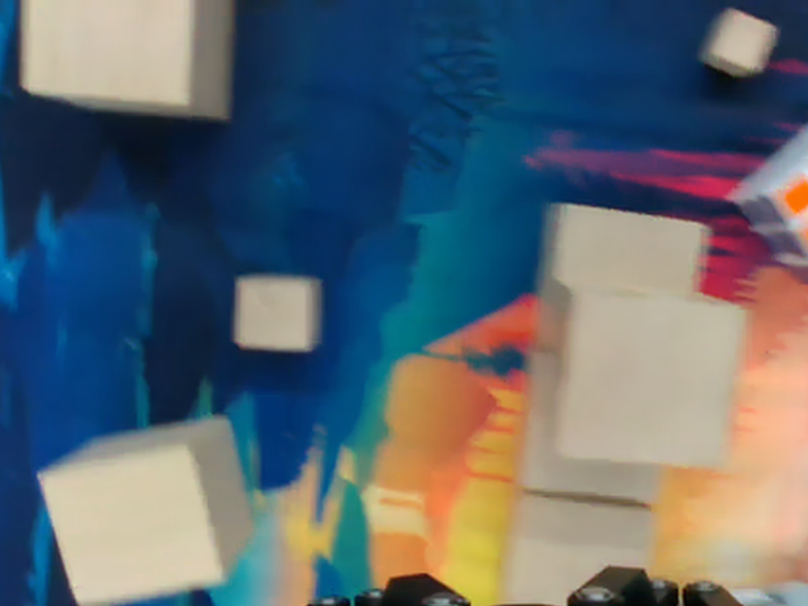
To reach the block near column 144, row 492, does the tiny cube near column 274, row 299 need to go left or right, judging by the image?
left
To get the tiny cube near column 274, row 299 onto the block near column 144, row 492, is the required image direction down or up?
down
Is the tiny cube near column 274, row 299 narrow enough to fit between gripper fingers opened all the way to 3.2 inches? (yes/no)
Yes.
